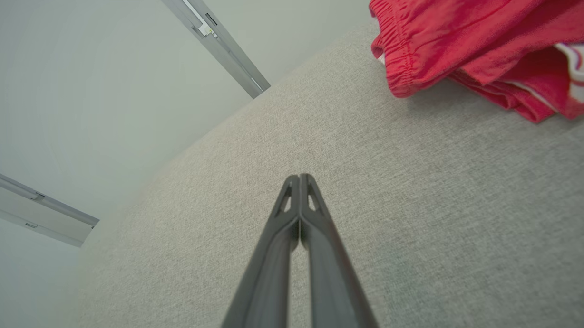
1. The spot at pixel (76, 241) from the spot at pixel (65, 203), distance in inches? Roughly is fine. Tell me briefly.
Just about 7 inches.
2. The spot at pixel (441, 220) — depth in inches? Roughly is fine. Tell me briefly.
5 inches from the camera.
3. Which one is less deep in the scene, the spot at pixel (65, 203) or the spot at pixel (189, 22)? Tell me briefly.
The spot at pixel (189, 22), I think.
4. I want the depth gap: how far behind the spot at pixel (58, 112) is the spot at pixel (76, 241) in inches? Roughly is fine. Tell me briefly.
It's 12 inches farther away.
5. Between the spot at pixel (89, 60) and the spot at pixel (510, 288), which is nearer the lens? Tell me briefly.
The spot at pixel (510, 288) is in front.
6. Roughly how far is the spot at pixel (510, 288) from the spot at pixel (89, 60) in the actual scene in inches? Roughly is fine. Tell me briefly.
I get 34 inches.
